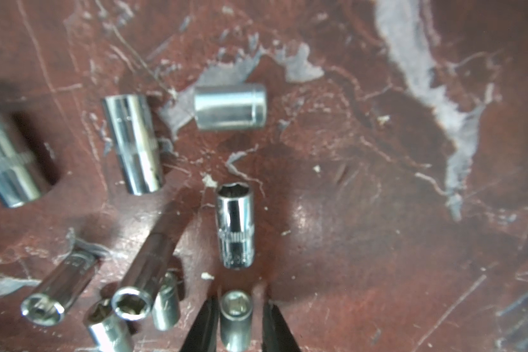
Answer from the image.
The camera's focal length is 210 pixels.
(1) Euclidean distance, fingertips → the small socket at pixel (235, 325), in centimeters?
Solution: I estimate 1 centimeter.
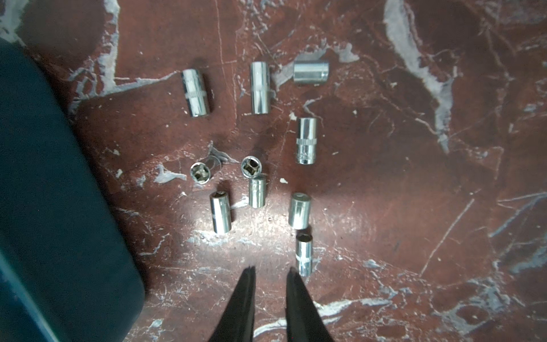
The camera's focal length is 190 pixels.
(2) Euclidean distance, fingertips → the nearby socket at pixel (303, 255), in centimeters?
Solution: I estimate 5 centimeters.
